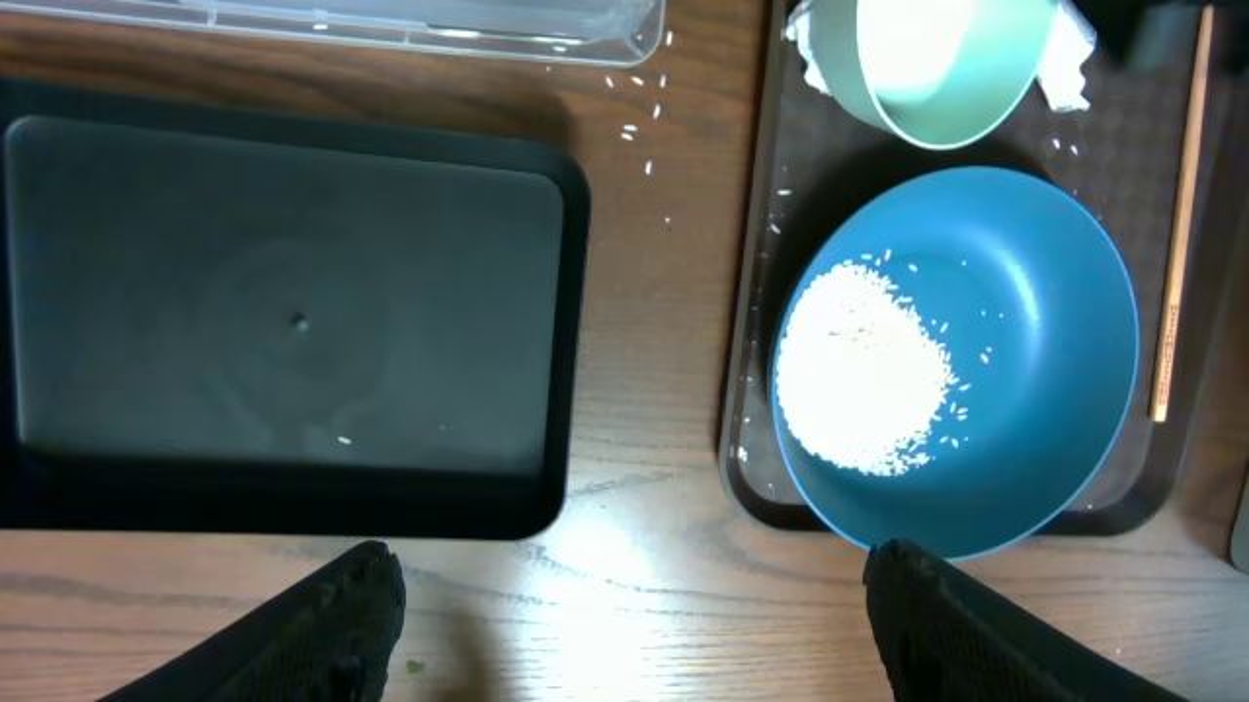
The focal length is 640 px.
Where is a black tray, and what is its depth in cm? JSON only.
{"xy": [287, 344], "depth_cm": 30.4}
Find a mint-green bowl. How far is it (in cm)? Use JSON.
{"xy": [926, 65], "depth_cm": 32.7}
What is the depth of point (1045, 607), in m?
0.409
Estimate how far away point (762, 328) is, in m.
0.340
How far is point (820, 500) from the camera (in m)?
0.327
